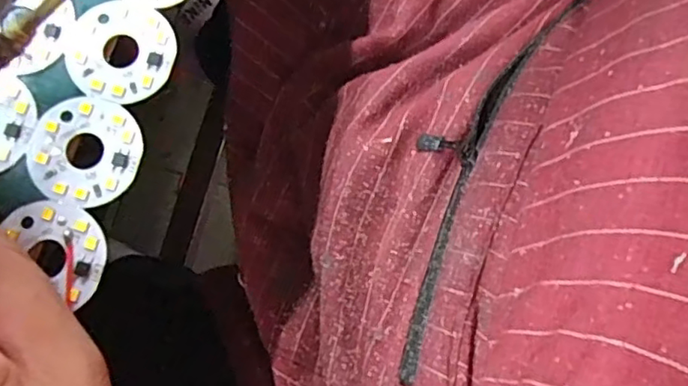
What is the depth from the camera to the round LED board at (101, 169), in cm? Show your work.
Opposite edges: (26, 152), (143, 152)
Physical span across the view ~ 3.3 cm
Apparent span = 143 - 26 = 117 px
Focal length ~ 600 px
Distance from the camera = focal length * physical span / apparent span = 600 * 3.3 / 117 = 16.9 cm
